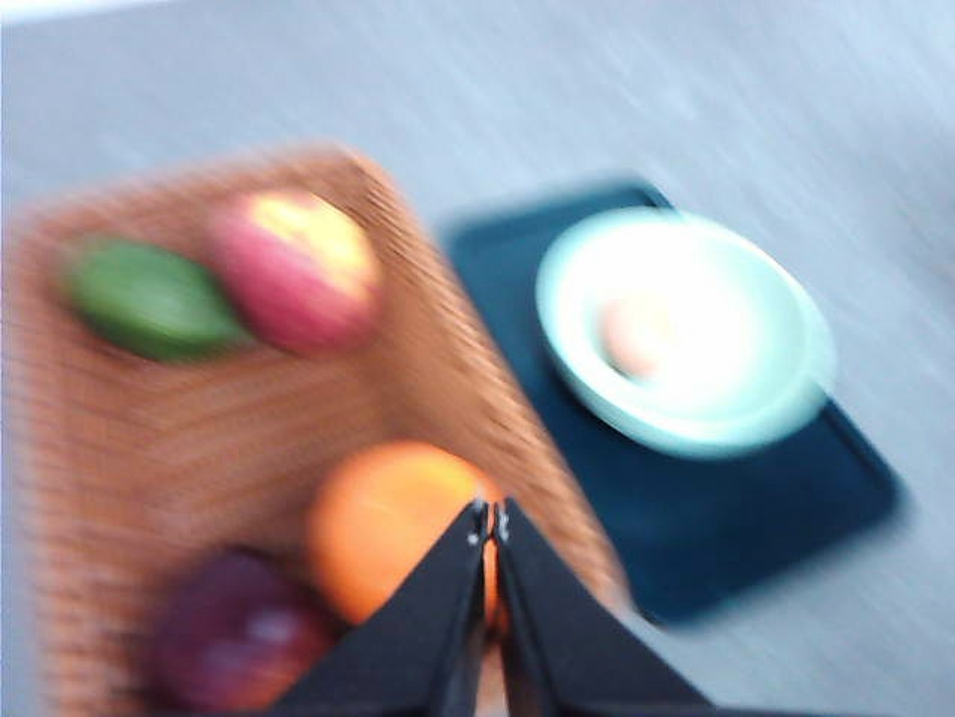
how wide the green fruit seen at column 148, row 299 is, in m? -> 0.054 m
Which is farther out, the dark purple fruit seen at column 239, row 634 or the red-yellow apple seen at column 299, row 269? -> The red-yellow apple
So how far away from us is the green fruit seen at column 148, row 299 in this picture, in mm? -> 322 mm
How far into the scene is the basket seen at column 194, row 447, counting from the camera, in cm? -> 33.4 cm
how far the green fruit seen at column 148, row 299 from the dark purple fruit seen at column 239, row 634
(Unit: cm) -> 17.0 cm
